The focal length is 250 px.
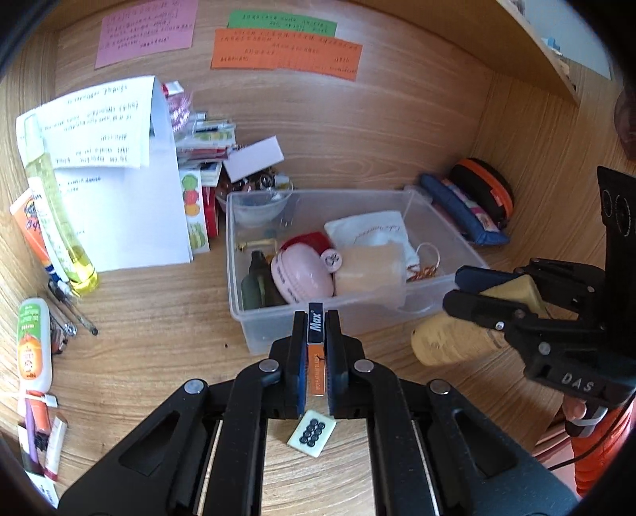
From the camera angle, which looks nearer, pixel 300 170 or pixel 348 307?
pixel 348 307

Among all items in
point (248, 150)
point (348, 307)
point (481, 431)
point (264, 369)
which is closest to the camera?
point (481, 431)

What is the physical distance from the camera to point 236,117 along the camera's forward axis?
0.287 meters

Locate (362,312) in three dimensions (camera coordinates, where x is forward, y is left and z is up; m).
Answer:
(0.192, -0.036, -0.045)

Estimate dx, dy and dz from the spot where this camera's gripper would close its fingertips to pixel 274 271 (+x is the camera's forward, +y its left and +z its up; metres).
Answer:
(0.077, 0.038, 0.022)

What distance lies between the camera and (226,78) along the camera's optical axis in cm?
24.3

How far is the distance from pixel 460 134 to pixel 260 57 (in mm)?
418

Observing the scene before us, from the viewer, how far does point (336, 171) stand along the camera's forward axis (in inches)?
15.77

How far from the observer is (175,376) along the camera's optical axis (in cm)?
16.7

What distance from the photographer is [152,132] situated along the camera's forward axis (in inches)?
6.15

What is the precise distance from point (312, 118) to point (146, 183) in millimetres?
250

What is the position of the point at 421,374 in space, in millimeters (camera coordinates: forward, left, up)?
(206, -103, -116)

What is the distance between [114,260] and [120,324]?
0.090m

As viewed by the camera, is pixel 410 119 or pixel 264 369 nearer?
pixel 264 369

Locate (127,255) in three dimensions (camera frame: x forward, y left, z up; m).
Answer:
(0.229, 0.230, 0.002)

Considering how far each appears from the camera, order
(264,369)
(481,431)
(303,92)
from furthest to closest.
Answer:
1. (303,92)
2. (264,369)
3. (481,431)

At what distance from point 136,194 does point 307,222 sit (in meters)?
0.213

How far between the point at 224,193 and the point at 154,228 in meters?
0.098

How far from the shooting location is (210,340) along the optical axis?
0.202 meters

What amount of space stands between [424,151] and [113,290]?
55.9 centimetres

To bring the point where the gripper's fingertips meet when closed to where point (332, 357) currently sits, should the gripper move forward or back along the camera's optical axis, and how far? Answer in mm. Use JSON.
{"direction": "back", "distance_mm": 46}

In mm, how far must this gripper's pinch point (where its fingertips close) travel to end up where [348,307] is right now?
51

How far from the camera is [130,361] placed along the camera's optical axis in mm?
162

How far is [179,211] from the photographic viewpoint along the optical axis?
0.227 m

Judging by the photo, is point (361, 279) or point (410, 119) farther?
point (410, 119)

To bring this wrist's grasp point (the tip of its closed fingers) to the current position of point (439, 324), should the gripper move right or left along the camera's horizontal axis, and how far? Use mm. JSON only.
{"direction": "right", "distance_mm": 80}

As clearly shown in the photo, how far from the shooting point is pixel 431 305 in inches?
9.47
